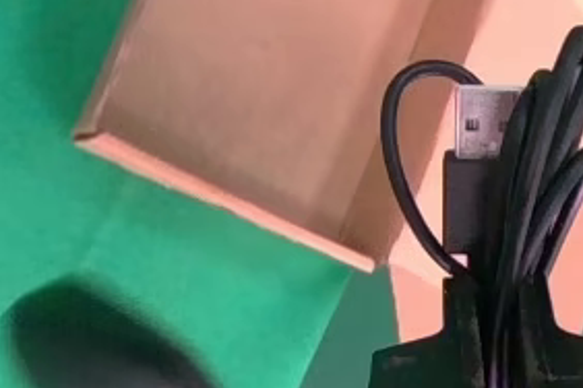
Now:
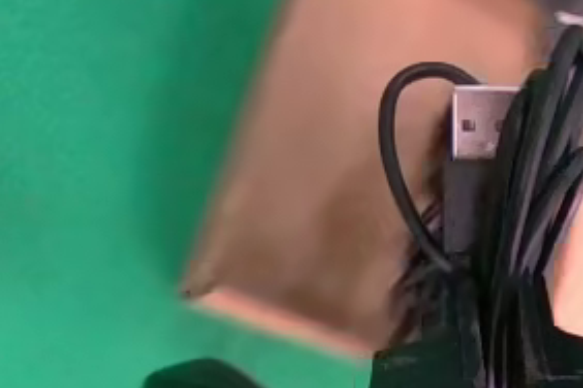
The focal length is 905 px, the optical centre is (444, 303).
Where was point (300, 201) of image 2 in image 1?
[196, 73]
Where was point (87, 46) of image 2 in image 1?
out of view
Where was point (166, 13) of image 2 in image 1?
out of view
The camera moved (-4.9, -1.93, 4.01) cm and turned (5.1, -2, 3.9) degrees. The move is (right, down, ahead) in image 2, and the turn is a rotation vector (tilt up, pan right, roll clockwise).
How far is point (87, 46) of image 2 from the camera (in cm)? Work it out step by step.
Same point in image 1: out of view, so can't triangulate
Depth by eye ≈ 40.3 cm
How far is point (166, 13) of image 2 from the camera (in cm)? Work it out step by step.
Same point in image 1: out of view, so can't triangulate
Depth by eye ≈ 41.9 cm
